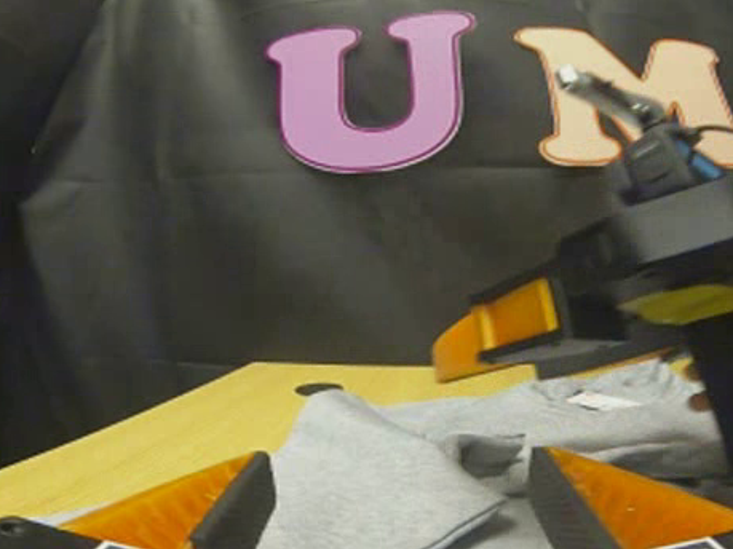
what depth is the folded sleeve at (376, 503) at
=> 21.4 centimetres.
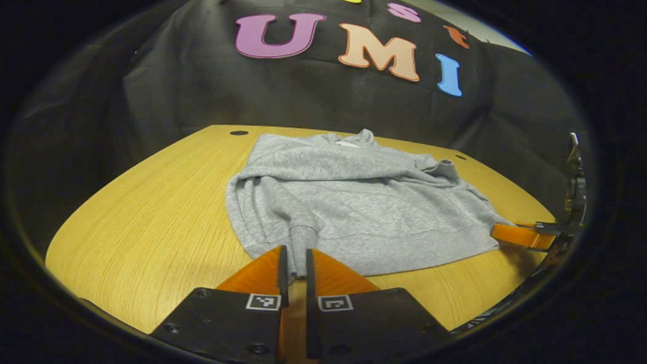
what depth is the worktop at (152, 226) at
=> 13.1 centimetres.
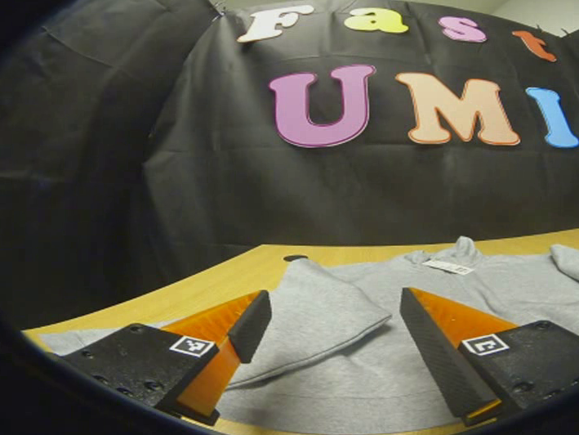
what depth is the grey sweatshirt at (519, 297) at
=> 20.4 centimetres.
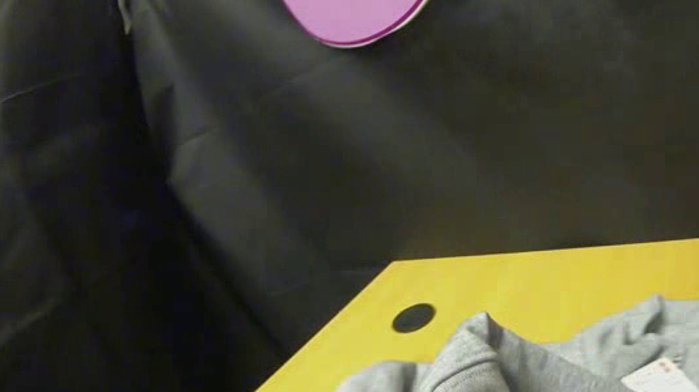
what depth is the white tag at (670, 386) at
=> 19.2 centimetres.
